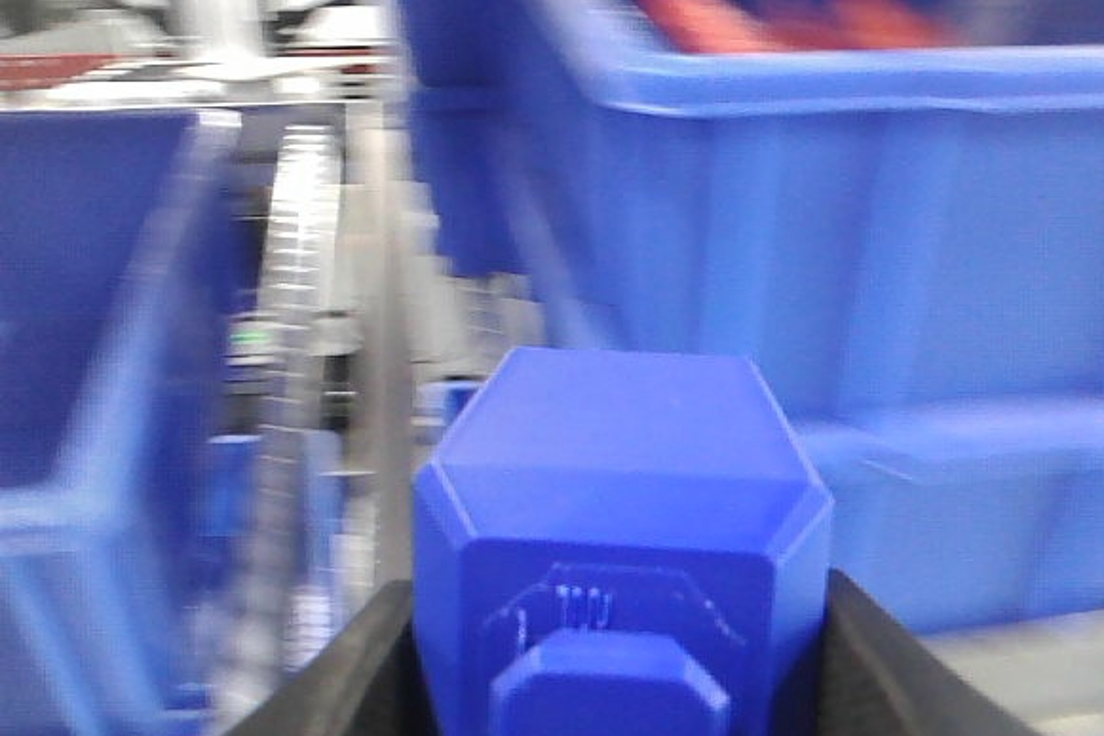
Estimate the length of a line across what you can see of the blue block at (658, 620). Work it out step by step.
Physical size ≈ 4.4 cm
Endpoints: (415, 620), (823, 620)
Apparent size = 823 − 415 = 408 px
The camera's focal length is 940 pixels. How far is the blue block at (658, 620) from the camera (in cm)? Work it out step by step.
Distance from the camera = focal length × physical size ÷ apparent size = 940 × 4.4 ÷ 408 = 10.1 cm
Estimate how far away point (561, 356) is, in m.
0.146
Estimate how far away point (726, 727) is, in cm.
9.6
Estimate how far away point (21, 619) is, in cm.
38.8
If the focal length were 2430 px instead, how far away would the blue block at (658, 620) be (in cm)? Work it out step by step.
Distance from the camera = focal length × physical size ÷ apparent size = 2430 × 4.4 ÷ 408 = 26.2 cm
